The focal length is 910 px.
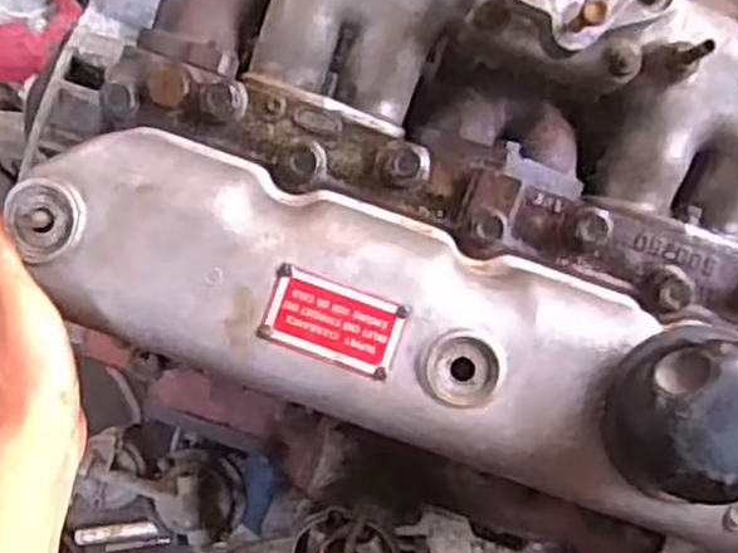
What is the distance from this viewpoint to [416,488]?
2.176ft

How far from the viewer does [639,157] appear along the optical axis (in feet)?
1.858

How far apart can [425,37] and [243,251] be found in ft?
0.628

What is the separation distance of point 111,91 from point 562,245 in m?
0.270

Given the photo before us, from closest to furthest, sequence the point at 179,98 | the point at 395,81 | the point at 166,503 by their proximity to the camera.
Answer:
the point at 179,98
the point at 395,81
the point at 166,503

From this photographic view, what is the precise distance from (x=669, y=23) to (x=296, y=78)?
21.1 cm

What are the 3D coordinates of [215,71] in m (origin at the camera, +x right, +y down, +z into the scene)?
(-0.089, -0.118, 0.527)

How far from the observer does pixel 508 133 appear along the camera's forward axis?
0.582m

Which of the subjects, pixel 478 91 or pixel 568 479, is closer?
pixel 568 479

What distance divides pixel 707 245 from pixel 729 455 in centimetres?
17.2

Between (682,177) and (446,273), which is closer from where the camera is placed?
(446,273)

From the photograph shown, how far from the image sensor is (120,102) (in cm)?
50.6

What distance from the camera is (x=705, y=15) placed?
0.557m

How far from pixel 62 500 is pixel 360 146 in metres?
0.261

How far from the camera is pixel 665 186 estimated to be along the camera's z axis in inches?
22.46

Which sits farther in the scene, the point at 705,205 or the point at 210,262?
the point at 705,205

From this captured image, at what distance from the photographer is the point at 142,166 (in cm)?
44.2

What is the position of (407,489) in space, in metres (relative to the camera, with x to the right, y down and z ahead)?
(0.027, 0.155, 0.660)

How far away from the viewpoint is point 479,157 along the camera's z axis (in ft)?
1.796

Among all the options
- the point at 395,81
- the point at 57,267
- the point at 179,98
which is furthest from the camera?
the point at 395,81

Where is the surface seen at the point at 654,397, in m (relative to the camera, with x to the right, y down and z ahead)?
(0.127, 0.056, 0.426)

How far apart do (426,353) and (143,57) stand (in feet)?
0.777

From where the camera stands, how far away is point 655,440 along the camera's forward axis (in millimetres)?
426
